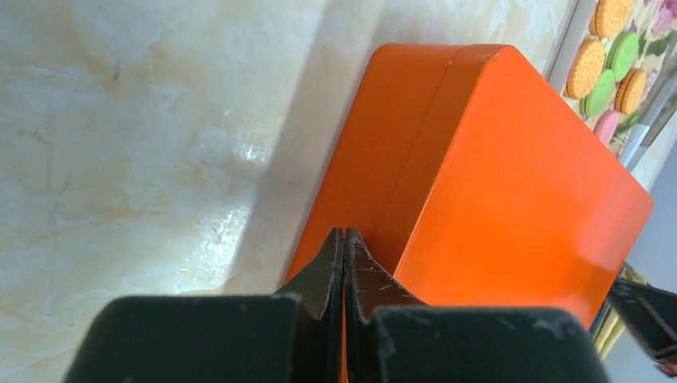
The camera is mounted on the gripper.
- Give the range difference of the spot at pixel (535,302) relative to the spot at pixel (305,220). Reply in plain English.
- That's about 4.9 centimeters.
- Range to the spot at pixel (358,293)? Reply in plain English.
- The camera is 8.1 centimeters from the spot at pixel (358,293).
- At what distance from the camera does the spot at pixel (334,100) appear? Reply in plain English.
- Close to 16.8 centimeters.
